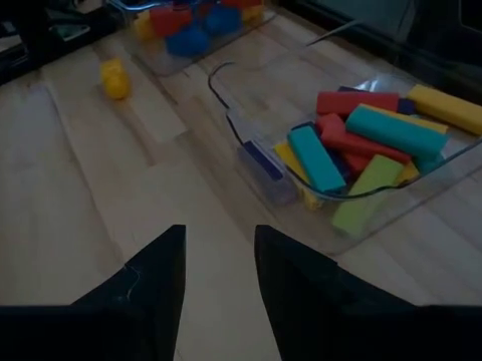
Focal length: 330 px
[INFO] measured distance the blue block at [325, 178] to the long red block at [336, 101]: 10.9 centimeters
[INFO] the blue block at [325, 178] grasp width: 2.5 centimeters
